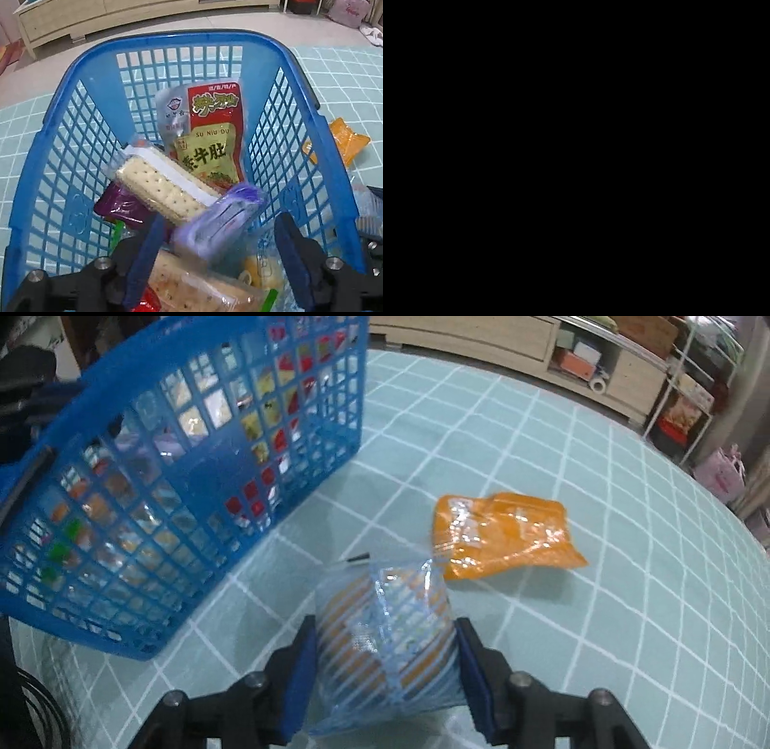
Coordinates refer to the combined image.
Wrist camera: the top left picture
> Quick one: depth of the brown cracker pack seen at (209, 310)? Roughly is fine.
roughly 119 millimeters
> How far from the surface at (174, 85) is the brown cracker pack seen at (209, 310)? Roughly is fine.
roughly 184 millimeters
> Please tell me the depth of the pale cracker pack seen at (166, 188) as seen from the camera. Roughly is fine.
roughly 177 millimeters
